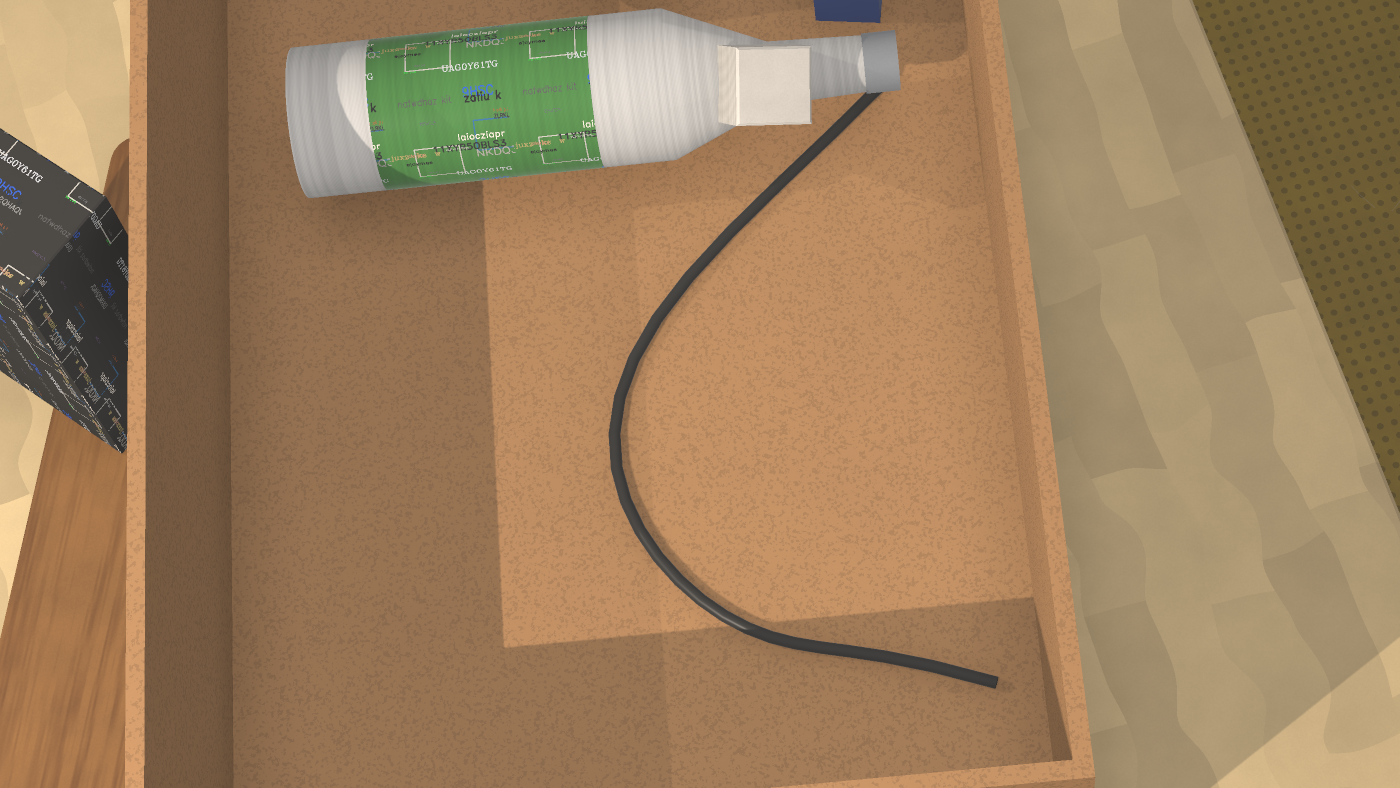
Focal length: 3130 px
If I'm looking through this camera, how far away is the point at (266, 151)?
approx. 1.61 meters

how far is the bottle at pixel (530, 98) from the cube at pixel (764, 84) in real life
approx. 0.12 meters

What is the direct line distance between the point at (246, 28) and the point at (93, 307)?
approx. 0.25 meters

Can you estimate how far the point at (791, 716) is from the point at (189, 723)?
approx. 0.28 meters

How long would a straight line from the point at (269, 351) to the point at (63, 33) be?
approx. 0.23 meters

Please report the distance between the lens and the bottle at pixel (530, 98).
approx. 1.53 meters

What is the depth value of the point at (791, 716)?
approx. 1.47 meters

